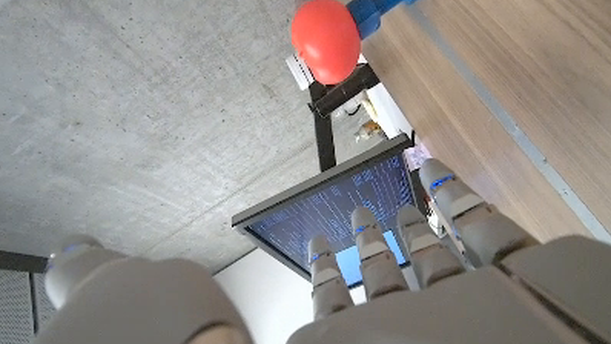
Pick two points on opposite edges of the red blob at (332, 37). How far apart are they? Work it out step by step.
Actual span ≈ 5.0 cm
Edge pixels: (298, 54), (355, 26)
Span in the image = √((355 - 298)² + (54 - 26)²) = 64 px
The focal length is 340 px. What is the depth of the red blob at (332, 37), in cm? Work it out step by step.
Distance = focal length × actual span / span in the image = 340 × 5.0 / 64 = 26.6 cm
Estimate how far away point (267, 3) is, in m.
1.055
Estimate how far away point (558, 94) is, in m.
0.205
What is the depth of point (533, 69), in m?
0.214
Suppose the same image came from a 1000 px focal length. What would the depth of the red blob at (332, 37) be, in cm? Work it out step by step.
Distance = focal length × actual span / span in the image = 1000 × 5.0 / 64 = 78.1 cm
